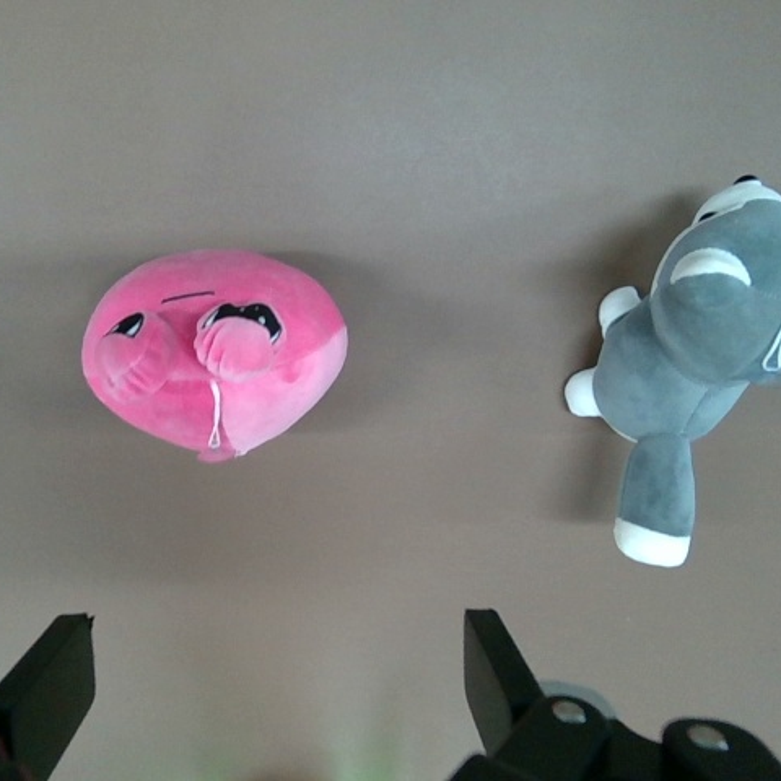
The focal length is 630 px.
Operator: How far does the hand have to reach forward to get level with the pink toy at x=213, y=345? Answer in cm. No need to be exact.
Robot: 19
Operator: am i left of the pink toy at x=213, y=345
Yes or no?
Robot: no
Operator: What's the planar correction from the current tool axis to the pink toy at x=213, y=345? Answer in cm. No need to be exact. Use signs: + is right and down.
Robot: (-5, -6)
